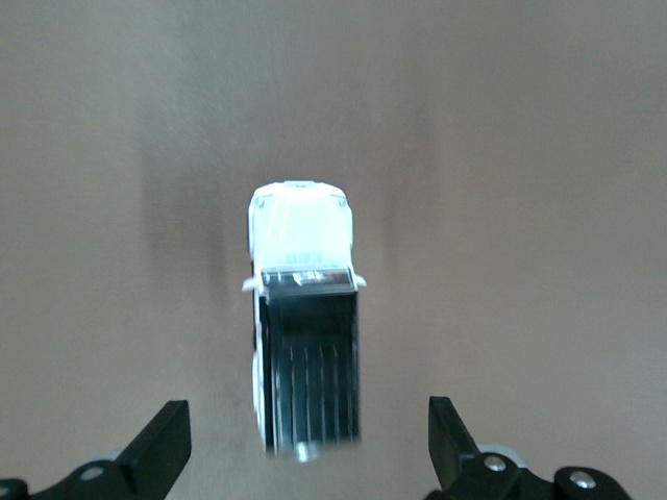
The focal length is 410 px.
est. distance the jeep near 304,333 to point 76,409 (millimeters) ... 148
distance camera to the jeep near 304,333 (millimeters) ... 148
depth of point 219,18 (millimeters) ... 213
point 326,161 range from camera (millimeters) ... 228
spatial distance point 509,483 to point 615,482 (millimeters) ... 25
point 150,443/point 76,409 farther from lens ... point 76,409
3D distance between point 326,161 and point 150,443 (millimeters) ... 161
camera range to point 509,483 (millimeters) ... 96
